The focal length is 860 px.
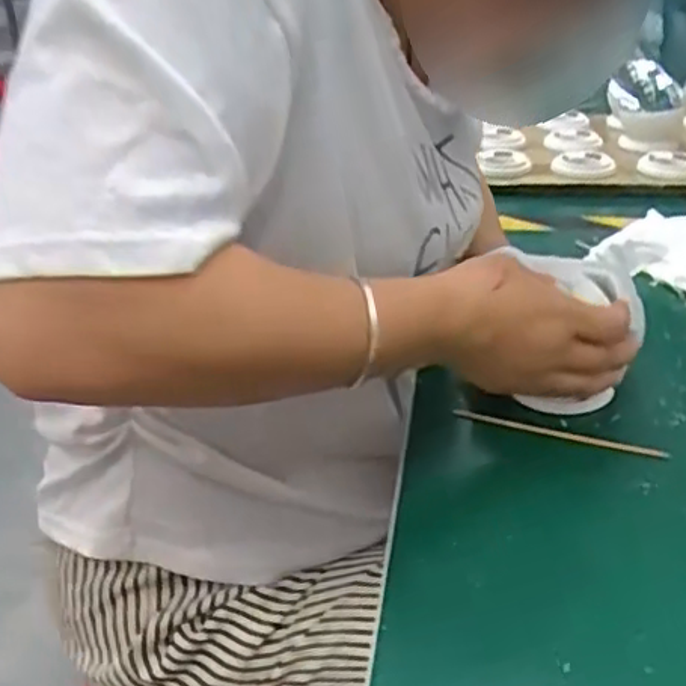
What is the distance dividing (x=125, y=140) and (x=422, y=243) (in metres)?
0.23

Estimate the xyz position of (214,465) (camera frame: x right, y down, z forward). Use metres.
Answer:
(-0.087, 0.083, 0.589)

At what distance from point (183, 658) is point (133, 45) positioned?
0.42 metres

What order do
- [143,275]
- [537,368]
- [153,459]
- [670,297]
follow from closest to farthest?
[143,275] < [537,368] < [153,459] < [670,297]

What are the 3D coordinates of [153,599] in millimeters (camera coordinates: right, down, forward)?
(-139, 189, 632)

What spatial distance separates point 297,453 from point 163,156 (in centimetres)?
28.3

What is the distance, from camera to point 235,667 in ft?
2.01

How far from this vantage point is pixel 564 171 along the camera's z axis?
1.04 meters

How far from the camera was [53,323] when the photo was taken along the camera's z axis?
38.2 centimetres

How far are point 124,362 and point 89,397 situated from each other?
0.082 feet

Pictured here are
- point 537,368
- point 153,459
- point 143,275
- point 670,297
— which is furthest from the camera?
point 670,297

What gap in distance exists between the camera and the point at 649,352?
64.7 centimetres

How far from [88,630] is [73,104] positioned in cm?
41.3

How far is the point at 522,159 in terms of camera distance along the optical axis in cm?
104.2

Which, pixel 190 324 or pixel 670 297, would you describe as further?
pixel 670 297

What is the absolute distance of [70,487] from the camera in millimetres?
633

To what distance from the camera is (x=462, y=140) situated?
0.68 meters

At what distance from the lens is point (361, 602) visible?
62.3 centimetres

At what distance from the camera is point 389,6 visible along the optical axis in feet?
1.79

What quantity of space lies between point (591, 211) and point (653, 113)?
20.4cm

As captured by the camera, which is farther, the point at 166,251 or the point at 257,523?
the point at 257,523

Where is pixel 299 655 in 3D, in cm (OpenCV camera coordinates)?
(-3.2, 22.6, 61.2)

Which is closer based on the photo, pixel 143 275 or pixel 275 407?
pixel 143 275
